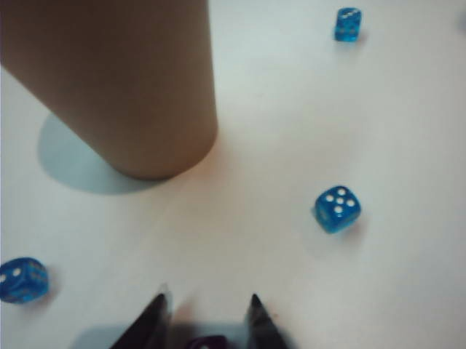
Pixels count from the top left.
Relative to my gripper, is the blue die at column 23, row 275 on the left or the right? Answer in a sentence. For the blue die at column 23, row 275, it's left.
Work out how far the blue die at column 23, row 275 is from the camera's viewpoint. Answer in a sentence. It's roughly 108 millimeters from the lens.
